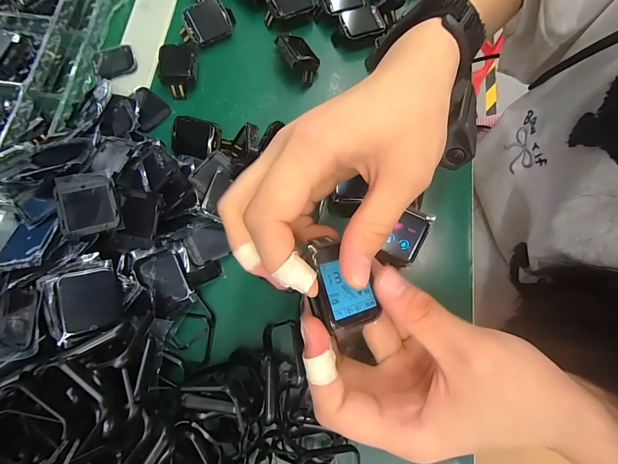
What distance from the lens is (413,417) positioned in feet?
0.442

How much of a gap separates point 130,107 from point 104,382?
215 millimetres

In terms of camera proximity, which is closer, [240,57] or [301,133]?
[301,133]

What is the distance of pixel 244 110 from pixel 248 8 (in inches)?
4.61

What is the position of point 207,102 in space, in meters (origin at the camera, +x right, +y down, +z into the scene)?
(-0.094, -0.120, 0.289)

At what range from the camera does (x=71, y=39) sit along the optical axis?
0.301 m

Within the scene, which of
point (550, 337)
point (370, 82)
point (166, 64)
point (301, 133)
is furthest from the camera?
point (166, 64)

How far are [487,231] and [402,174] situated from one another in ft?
0.870

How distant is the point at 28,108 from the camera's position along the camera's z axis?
0.884 ft

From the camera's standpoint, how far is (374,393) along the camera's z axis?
154 mm

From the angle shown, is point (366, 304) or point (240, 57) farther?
point (240, 57)

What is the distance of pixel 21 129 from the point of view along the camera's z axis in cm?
26.7

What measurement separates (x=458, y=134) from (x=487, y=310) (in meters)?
0.224

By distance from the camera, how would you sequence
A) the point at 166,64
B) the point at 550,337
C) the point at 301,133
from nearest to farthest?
the point at 301,133 → the point at 550,337 → the point at 166,64

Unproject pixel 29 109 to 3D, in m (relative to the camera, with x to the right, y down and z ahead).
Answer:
(-0.241, -0.105, 0.270)

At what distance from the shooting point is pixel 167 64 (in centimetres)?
27.7

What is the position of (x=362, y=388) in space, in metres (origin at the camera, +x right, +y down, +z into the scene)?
(0.027, 0.078, 0.156)

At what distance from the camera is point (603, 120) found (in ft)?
0.638

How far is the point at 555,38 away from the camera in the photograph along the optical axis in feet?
0.735

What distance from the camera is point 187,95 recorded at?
11.37 inches

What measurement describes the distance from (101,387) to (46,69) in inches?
11.18

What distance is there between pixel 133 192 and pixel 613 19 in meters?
0.324

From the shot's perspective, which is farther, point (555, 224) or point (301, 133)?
point (555, 224)
